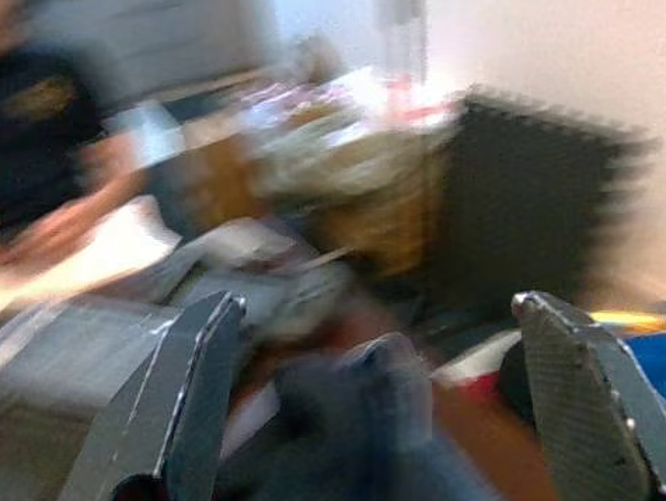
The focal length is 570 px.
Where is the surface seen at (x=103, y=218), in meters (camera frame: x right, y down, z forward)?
(-0.426, -0.060, 1.065)

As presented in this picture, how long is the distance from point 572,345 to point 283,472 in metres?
0.152

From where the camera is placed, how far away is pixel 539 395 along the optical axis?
4.06 inches

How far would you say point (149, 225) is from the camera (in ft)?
3.577

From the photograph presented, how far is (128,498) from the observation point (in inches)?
2.66

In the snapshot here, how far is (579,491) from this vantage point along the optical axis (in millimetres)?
85

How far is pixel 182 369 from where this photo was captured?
0.082 meters

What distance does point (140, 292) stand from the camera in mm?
578

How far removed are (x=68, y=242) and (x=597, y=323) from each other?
1.024 m

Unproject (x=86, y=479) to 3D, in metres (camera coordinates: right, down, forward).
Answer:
(-0.029, 0.027, 0.068)

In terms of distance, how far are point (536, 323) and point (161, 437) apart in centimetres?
6.7

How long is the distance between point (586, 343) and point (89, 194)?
3.972ft

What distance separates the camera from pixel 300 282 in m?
0.536

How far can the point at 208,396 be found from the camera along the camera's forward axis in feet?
0.285

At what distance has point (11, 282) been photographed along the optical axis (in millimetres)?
978

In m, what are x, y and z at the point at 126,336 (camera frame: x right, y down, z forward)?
(-0.158, 0.065, 0.442)

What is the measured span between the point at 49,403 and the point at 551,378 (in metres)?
0.443
